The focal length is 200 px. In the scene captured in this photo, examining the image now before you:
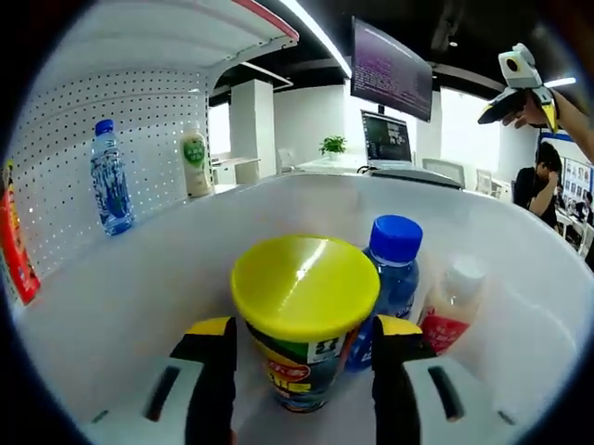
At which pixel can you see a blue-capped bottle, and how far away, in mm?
[394,269], 129 mm

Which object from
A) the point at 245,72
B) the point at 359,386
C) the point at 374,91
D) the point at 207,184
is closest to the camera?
the point at 359,386

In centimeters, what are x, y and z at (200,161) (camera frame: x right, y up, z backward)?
(-22.8, 14.0, -37.2)

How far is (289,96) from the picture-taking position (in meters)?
4.17

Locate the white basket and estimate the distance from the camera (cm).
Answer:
[138, 279], 13.4 cm

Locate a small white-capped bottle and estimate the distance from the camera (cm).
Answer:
[452, 311], 12.3 cm

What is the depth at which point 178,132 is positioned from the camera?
15.02 inches

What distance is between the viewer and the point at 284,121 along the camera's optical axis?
14.544 ft

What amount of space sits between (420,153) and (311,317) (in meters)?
4.63

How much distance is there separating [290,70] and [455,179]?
4118mm

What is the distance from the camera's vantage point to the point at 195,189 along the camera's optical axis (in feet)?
1.27

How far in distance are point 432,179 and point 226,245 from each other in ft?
0.67

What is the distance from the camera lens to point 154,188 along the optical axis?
1.161 ft

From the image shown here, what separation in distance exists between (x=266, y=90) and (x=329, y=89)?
147.7cm

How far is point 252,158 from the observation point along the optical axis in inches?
153.62

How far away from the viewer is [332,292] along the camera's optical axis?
3.01 inches

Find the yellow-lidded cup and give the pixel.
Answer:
(303, 315)

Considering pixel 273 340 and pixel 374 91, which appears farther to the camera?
pixel 374 91

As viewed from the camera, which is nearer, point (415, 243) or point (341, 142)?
point (415, 243)

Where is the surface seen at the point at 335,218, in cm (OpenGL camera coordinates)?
(3.5, 0.8, -21.2)

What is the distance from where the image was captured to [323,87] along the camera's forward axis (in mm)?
3815
